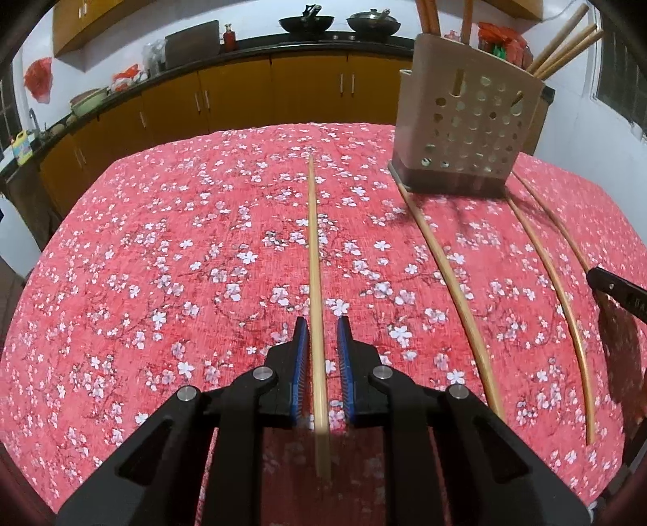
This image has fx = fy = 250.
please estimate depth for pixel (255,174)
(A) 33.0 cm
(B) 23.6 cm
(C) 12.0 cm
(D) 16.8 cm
B
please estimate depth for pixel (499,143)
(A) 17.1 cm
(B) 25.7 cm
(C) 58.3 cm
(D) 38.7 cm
A
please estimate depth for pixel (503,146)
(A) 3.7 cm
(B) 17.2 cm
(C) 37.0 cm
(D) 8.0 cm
B
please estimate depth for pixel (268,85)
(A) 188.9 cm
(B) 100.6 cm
B
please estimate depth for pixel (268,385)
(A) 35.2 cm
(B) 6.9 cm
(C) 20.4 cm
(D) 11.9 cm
B
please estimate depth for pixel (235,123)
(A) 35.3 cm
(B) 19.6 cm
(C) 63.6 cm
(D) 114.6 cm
D
